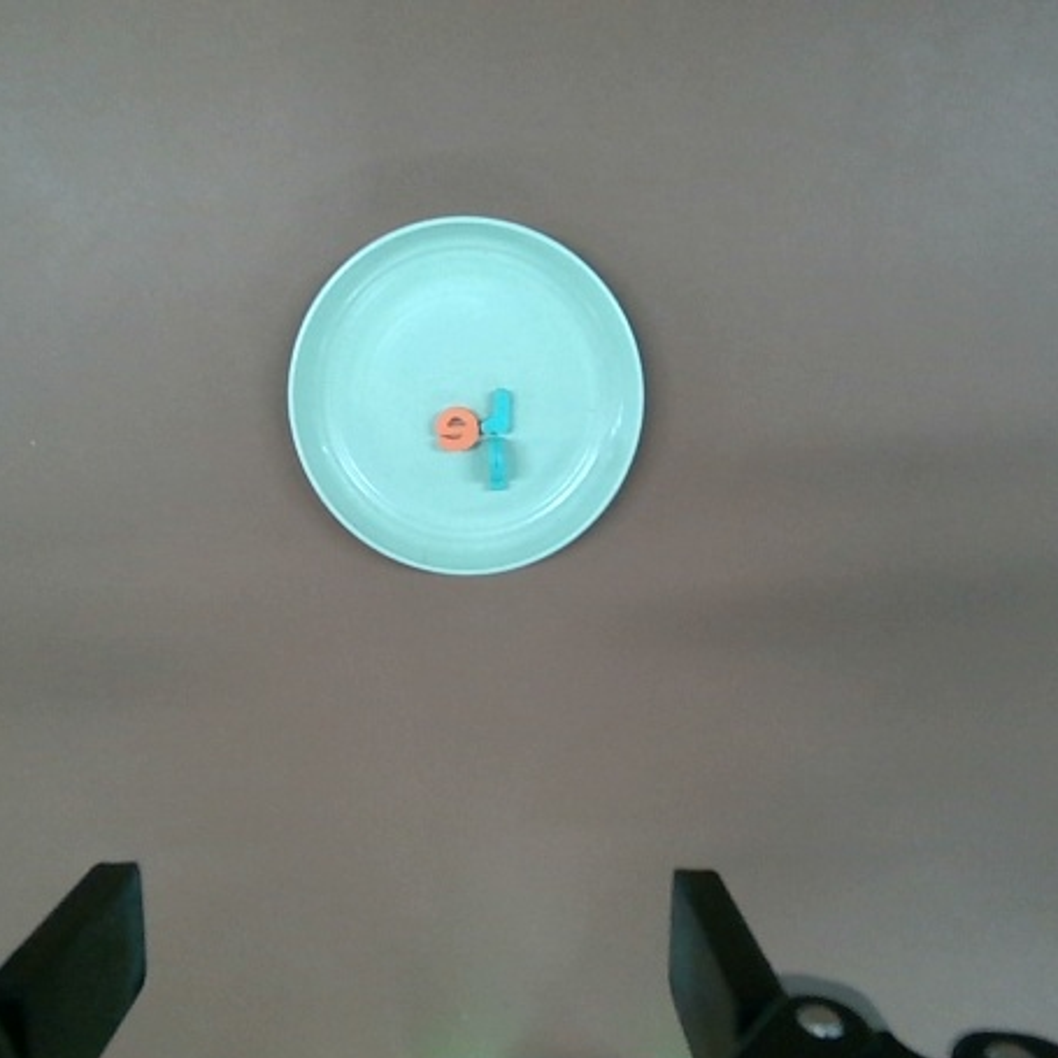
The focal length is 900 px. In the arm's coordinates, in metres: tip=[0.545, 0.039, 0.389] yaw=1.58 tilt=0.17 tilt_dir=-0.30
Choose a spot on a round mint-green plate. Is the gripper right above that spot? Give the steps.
Round mint-green plate: pixel (456, 308)
Going straight down, the gripper lands at: (483, 486)
Error right in the picture ~ -0.014 m
Error up in the picture ~ 0.102 m
Picture right, in the arm's axes = (cos(yaw), sin(yaw)) = (cos(1.58), sin(1.58)) = (-0.009, 1.000)
Picture up, in the arm's axes = (-sin(yaw), cos(yaw)) = (-1.000, -0.009)
Move = error right * picture right + error up * picture up = -0.014 * (-0.009, 1.000) + 0.102 * (-1.000, -0.009) = (-0.102, -0.015) m
Goal = tip + move = (0.545, 0.039) + (-0.102, -0.015) = (0.443, 0.024) m
Length of the move = sqrt((-0.102)**2 + (-0.015)**2) = 0.103 m
Lined up (within 0.02 m)? 0.103 >= 0.02, so no
